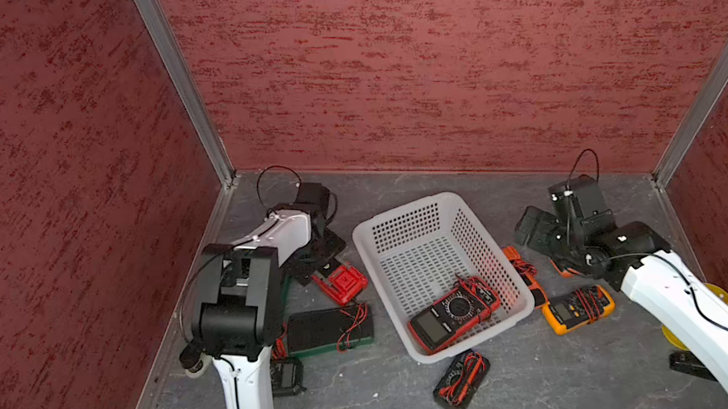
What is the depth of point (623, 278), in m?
0.553
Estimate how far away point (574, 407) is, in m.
0.852
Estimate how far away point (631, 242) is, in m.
0.559
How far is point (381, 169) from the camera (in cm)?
125.7
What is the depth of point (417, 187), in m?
1.205
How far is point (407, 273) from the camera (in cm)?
102.9
